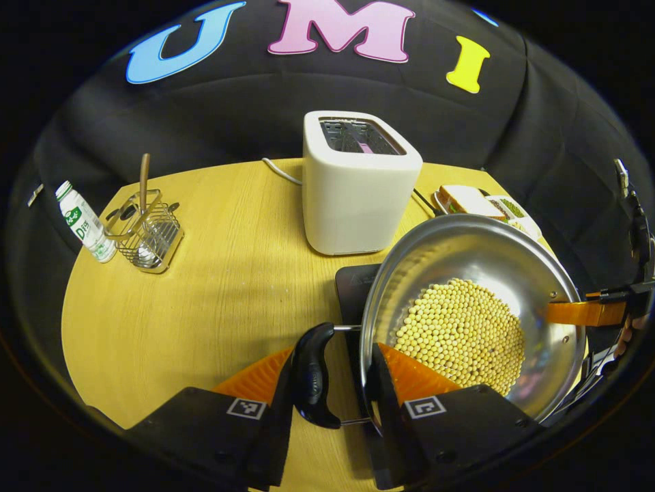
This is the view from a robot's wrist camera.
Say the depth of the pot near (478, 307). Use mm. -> 188 millimetres
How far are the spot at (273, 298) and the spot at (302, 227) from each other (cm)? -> 13.7 centimetres
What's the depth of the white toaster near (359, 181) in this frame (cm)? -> 19.2 centimetres
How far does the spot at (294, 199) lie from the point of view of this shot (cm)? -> 38.8 centimetres
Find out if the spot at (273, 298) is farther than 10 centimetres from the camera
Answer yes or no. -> Yes
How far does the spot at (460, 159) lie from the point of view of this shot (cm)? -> 62.0 centimetres
